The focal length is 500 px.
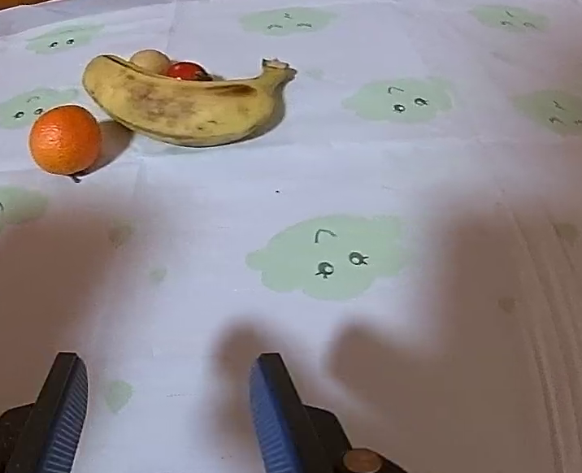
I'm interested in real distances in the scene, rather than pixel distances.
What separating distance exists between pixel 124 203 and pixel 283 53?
0.155 meters

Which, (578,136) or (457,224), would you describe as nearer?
(457,224)

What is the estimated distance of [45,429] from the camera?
7.8 centimetres

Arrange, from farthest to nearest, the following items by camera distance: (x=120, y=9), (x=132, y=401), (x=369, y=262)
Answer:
(x=120, y=9), (x=369, y=262), (x=132, y=401)

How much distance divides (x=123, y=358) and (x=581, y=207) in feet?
0.756

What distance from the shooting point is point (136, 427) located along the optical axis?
163mm

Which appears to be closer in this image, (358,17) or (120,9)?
(358,17)

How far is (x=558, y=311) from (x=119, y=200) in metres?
0.212

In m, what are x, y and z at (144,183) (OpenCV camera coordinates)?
(-0.074, -0.027, 0.246)

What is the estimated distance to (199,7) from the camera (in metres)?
0.366

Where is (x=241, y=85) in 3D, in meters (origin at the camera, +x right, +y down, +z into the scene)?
(-0.024, -0.079, 0.255)

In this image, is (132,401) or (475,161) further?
(475,161)

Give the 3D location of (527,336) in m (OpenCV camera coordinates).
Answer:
(0.098, 0.039, 0.185)

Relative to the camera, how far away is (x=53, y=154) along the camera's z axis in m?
0.231

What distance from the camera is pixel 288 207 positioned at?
232 mm

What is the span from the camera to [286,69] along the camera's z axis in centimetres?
30.1

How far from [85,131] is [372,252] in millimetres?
153

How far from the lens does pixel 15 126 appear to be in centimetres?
28.4

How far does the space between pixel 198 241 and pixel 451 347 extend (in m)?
0.117

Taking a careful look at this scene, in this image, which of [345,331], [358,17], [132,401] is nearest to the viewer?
[132,401]

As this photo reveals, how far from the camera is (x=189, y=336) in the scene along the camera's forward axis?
0.619 feet

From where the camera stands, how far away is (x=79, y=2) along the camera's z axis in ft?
1.300
